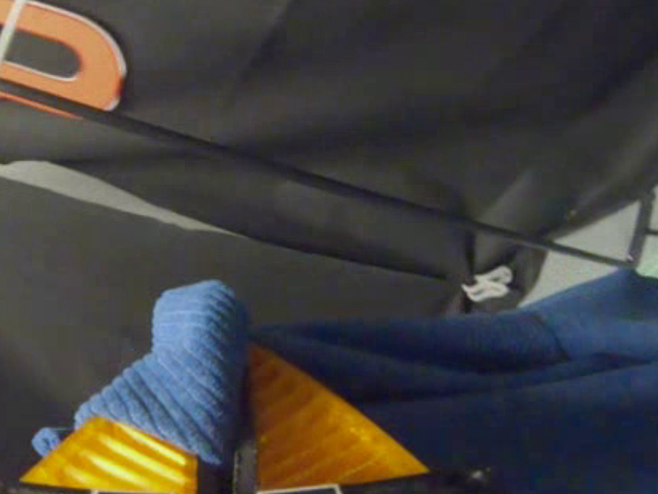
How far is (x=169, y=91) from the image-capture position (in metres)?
0.699

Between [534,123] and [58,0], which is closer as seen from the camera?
[58,0]

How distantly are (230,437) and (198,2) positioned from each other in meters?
0.614

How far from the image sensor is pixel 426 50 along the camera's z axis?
2.118 feet

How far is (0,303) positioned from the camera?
0.839 m

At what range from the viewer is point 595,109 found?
0.752 meters

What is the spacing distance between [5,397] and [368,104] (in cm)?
109.3

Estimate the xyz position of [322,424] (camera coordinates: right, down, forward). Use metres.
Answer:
(0.000, 0.046, 0.110)

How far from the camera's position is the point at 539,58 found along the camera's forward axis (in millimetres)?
658

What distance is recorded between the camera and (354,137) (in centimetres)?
80.3

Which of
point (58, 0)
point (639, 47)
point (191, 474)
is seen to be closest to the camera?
point (191, 474)

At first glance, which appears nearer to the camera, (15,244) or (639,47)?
(639,47)

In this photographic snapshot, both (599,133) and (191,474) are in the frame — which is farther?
(599,133)

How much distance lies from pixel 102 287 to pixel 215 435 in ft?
2.898

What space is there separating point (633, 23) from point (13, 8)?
0.875 metres

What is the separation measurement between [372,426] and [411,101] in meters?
0.694

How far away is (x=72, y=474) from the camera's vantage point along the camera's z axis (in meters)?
0.083

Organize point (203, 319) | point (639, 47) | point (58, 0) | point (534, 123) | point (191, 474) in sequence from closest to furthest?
point (191, 474)
point (203, 319)
point (58, 0)
point (639, 47)
point (534, 123)

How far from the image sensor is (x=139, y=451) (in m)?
0.093

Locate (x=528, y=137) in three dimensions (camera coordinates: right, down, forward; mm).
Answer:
(345, -189, 812)

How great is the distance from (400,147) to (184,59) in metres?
0.383

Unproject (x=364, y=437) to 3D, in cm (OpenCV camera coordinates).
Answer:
(0.9, 4.7, 10.6)

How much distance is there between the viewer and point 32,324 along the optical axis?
88.1cm
